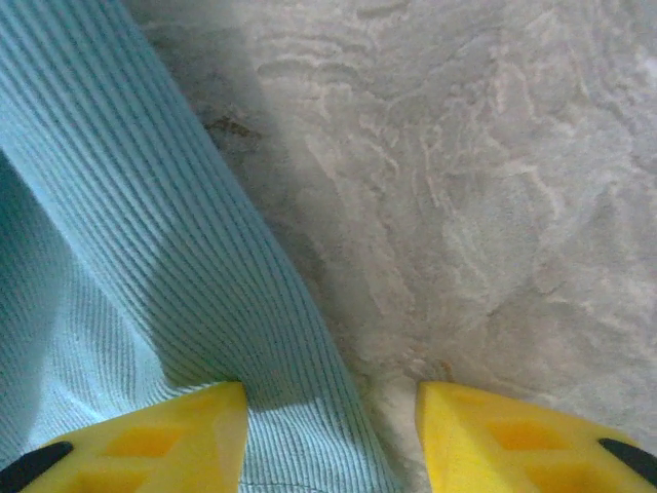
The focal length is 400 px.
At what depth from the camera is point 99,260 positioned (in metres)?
0.074

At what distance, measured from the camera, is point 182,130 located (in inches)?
2.63

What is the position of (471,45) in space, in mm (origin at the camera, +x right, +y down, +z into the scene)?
(22, -32, 63)

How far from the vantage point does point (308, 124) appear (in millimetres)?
71

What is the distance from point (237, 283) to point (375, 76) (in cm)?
4.5

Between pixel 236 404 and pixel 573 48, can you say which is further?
pixel 236 404

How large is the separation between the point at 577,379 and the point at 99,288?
10.3 cm

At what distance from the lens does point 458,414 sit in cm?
7.2

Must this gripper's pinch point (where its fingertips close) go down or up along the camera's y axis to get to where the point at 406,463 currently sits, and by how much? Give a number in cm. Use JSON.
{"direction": "down", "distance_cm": 1.9}

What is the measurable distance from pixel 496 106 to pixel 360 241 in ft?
0.110

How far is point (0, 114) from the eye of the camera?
0.204ft

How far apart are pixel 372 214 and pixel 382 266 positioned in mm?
11

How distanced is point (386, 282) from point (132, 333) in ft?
0.178

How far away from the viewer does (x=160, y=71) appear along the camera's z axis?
0.064 metres

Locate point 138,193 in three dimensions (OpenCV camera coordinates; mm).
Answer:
(-33, -9, 68)

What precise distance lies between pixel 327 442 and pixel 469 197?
0.063m

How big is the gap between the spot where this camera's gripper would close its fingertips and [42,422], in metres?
0.076

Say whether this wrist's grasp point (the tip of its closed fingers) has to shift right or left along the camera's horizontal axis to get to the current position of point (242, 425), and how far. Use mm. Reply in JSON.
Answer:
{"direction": "left", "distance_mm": 20}

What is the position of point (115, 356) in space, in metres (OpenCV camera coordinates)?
(-0.049, 0.025, 0.090)

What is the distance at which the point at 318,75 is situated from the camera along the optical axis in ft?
0.223

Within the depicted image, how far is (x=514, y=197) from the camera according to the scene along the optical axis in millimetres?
71

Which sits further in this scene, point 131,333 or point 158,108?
point 131,333

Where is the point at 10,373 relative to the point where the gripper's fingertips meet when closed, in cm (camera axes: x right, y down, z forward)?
(-7.7, -0.5, 0.1)

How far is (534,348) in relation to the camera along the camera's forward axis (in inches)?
3.23
